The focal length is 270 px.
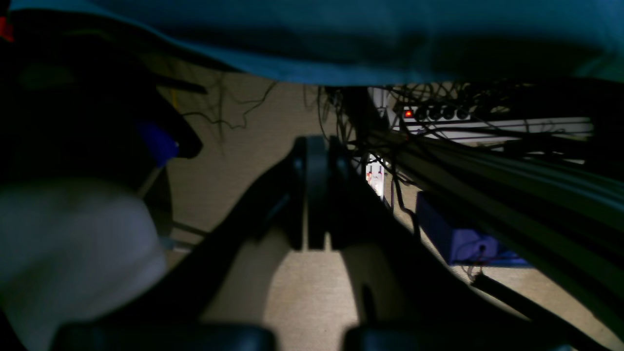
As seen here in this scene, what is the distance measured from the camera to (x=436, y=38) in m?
0.149

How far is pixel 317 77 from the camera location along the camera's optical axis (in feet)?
0.557

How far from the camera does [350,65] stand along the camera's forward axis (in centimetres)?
16.5

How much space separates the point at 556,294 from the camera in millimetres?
996

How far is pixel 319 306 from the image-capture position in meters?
1.058

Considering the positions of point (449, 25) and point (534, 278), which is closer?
point (449, 25)

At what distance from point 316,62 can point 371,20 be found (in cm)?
3.8

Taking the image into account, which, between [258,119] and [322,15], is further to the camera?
[258,119]

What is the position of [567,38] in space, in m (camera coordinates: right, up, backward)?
(0.137, 0.077, -0.143)

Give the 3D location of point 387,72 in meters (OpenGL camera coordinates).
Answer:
(0.046, 0.069, -0.171)

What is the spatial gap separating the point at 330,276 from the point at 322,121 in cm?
58.7

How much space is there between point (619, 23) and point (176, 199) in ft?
3.586

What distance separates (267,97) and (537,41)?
0.816 m

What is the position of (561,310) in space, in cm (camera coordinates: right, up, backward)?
(94.7, -51.2, -100.9)

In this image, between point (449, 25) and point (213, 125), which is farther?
point (213, 125)

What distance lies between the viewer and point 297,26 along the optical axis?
14.6 centimetres

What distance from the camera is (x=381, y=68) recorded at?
0.169 meters

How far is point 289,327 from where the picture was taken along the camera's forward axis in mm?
1089

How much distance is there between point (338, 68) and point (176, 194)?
974 millimetres

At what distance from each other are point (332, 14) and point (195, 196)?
956 mm

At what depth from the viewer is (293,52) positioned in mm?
157
